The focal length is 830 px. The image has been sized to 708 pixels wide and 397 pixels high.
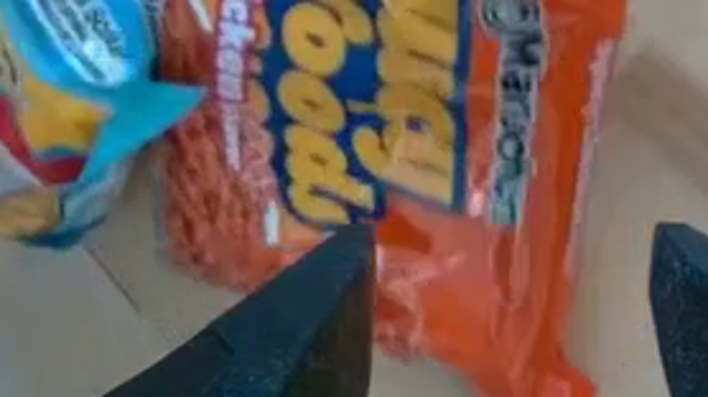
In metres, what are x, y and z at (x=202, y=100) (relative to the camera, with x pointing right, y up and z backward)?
(-0.031, 0.021, -0.180)

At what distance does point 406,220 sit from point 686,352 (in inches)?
3.30

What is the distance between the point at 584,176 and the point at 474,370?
5.1cm

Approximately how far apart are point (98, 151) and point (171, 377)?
0.427ft

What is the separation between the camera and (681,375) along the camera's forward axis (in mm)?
94

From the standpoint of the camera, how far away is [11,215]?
0.753 ft

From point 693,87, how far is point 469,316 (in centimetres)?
7.0

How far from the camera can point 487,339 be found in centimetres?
17.6

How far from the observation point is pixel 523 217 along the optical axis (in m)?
0.158

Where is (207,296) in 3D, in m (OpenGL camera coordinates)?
(-0.042, -0.029, -0.258)

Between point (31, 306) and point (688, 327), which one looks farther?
point (31, 306)

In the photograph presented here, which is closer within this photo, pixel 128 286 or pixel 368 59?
pixel 368 59

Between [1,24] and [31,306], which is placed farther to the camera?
[31,306]

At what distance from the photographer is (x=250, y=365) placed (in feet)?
0.230

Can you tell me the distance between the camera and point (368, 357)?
99 mm

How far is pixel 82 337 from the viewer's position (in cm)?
29.0

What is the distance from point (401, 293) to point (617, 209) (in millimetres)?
54

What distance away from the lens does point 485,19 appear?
0.458 feet

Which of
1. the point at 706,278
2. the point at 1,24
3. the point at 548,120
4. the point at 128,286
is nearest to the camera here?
the point at 706,278

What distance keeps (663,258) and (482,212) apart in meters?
0.063

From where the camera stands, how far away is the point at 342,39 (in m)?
0.157

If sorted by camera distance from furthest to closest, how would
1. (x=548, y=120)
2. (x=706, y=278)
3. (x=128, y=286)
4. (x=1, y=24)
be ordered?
(x=128, y=286) > (x=1, y=24) > (x=548, y=120) > (x=706, y=278)

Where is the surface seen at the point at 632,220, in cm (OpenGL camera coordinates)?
(6.5, -0.5, -18.6)
